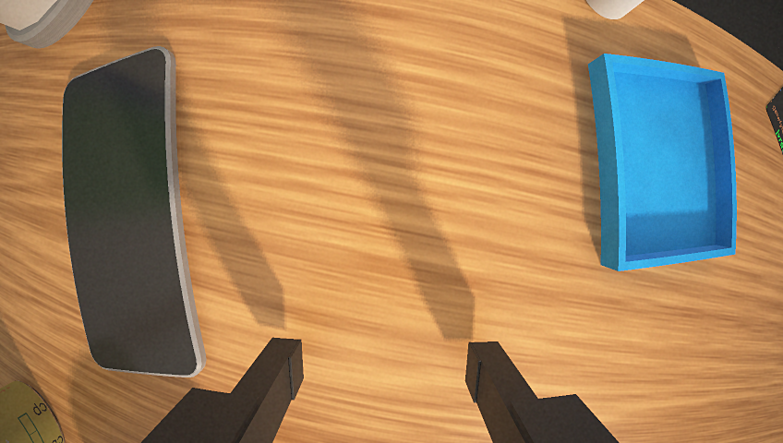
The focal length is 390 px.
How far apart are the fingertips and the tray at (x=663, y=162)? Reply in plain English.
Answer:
Measured from the fingertips, the tray at (x=663, y=162) is 155 millimetres away.
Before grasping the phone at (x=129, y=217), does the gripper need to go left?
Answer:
yes
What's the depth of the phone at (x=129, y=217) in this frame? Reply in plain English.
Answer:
The phone at (x=129, y=217) sits 150 millimetres from the camera.
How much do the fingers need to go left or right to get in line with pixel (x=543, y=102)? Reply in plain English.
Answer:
The lateral offset of pixel (x=543, y=102) from the gripper fingertips is 68 millimetres to the right.
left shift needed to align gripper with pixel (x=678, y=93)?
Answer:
no
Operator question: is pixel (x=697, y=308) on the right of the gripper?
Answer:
yes
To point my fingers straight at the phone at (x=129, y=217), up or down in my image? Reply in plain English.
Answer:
Aiming the end effector at the phone at (x=129, y=217) requires, in the camera image, a move up.
